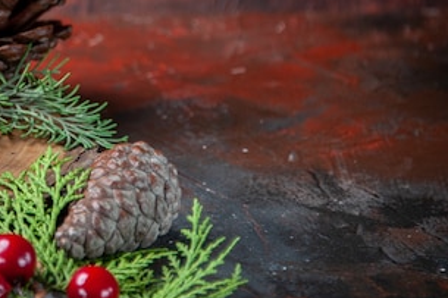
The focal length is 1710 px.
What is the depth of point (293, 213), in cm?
78.9
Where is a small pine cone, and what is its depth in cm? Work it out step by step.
Location: (122, 203)
Edge pixels: (69, 253), (168, 160)
Span in the image = sqrt((168 - 69)^2 + (253 - 160)^2) = 136 px
Actual span: about 5.7 cm
Depth = focal length * actual span / span in the image = 1710 * 5.7 / 136 = 71.7 cm
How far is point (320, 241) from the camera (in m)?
0.76
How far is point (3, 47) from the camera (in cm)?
83.7
